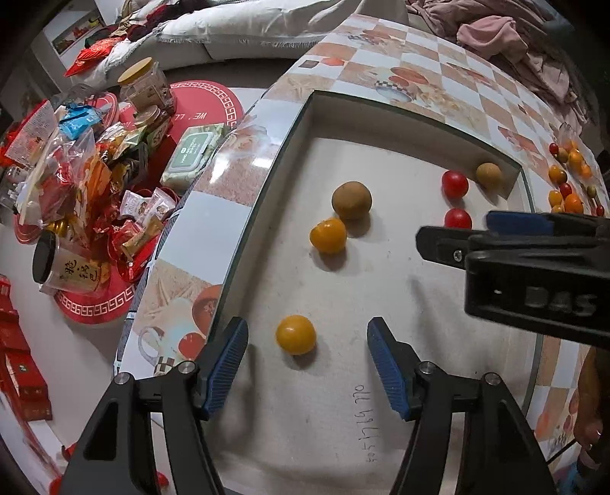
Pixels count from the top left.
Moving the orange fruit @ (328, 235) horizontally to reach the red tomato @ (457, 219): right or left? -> Right
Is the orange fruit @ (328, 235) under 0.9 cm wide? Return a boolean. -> False
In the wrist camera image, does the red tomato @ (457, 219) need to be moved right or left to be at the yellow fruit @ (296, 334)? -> Left
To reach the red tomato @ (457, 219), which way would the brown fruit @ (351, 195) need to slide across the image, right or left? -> Right
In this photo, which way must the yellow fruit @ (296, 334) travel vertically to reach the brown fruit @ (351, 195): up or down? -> Up
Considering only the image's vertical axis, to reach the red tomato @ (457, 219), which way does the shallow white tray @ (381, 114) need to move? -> Down
